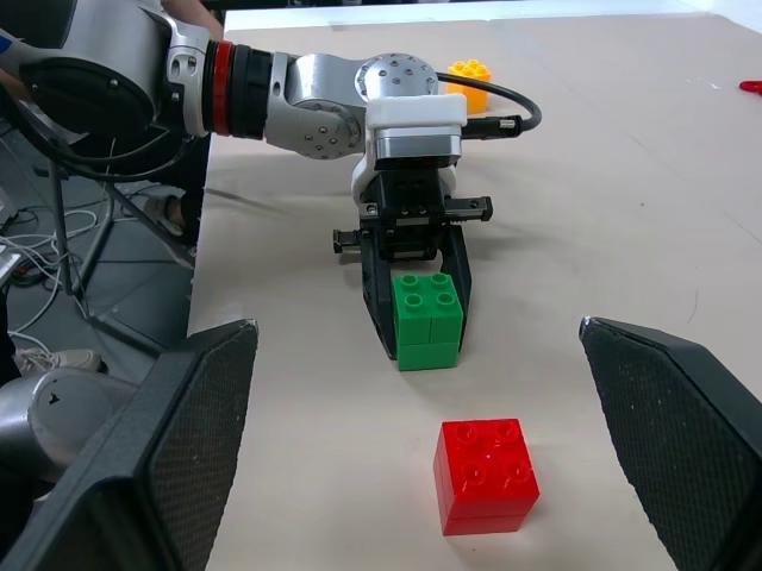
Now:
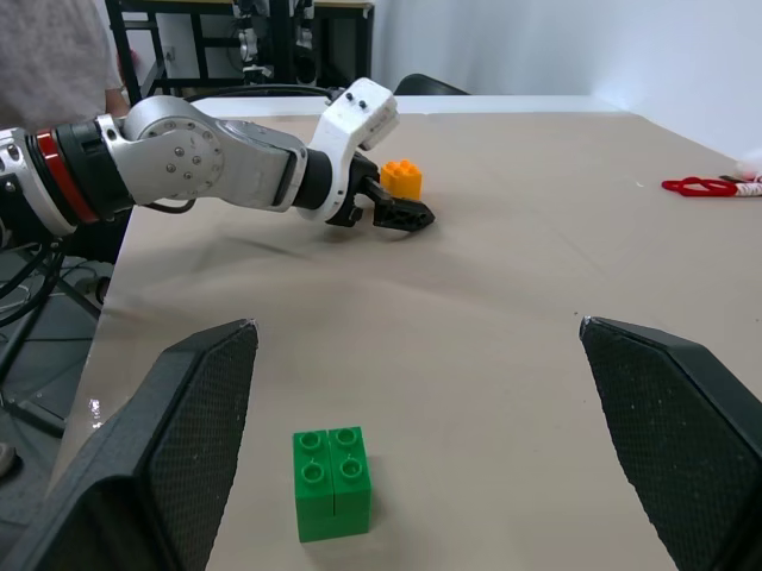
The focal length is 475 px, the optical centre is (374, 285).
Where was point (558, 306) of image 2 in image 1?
[625, 201]
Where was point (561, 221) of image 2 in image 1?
[630, 124]
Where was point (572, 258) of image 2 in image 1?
[640, 159]
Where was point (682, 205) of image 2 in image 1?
[760, 106]
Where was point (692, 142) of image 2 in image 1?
out of view
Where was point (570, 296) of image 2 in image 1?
[638, 193]
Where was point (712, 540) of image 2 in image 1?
on the gripper
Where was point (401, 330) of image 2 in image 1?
hidden
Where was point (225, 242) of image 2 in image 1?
hidden
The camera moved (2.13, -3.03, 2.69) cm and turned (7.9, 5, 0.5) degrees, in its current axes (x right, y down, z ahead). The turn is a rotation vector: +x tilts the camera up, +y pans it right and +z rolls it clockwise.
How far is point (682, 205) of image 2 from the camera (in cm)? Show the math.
In image 1: (760, 106)
Lens distortion: small
With the camera's turn undone = (760, 106) rotated by (-7.9, -5, -0.5) degrees = (681, 183)
Shift in y = 183 − 205 = -22 px
Pixels from centre = 183 − 285 = -102 px
Depth = (focal length × move down − pixels from centre × move ahead) ÷ shift = (475 × (-3.03) − (-102) × 2.69) ÷ (-22) = (-1439.25 − (-274.38)) ÷ (-22) = -1164.87 ÷ (-22) = 52.9 cm
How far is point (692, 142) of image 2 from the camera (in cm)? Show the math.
In image 1: out of view, so can't triangulate
Depth ≈ 72.8 cm
